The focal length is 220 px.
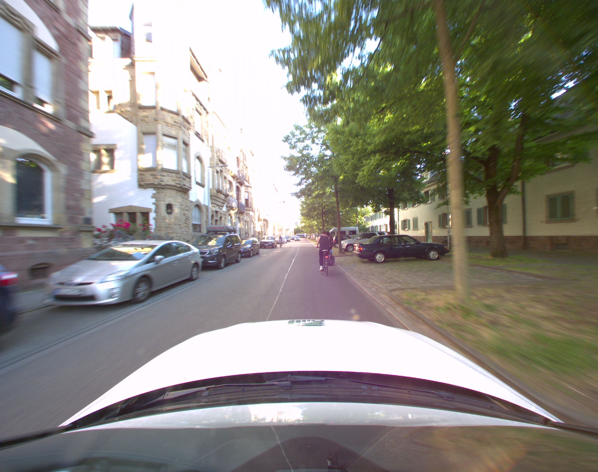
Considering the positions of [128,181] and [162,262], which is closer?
[162,262]

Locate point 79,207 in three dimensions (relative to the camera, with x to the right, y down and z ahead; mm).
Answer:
(-7773, -926, 7763)

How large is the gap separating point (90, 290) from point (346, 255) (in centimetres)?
1368

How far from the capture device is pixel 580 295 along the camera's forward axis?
467cm

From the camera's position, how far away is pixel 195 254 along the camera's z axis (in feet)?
27.0

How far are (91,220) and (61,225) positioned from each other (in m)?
1.04

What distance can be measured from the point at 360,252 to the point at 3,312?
37.6 feet

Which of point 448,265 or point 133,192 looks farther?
point 133,192

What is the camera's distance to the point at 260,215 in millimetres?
43234

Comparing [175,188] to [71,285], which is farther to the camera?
[175,188]

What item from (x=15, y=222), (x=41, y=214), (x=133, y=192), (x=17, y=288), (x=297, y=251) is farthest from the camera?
(x=297, y=251)

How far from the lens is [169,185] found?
44.3 ft

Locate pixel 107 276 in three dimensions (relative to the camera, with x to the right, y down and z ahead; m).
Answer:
(-4.25, 0.91, 4.86)

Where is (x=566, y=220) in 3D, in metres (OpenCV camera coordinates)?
(13.75, -0.74, 11.66)

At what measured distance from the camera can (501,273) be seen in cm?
740

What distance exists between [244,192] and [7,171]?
2441 cm

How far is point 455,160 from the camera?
3.75 meters

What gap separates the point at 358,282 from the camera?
728 centimetres

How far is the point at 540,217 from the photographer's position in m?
13.0

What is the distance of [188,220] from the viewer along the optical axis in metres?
15.2

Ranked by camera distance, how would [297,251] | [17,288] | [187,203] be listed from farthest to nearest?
[297,251], [187,203], [17,288]

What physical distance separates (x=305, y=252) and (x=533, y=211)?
15.5m

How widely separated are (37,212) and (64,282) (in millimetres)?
4525
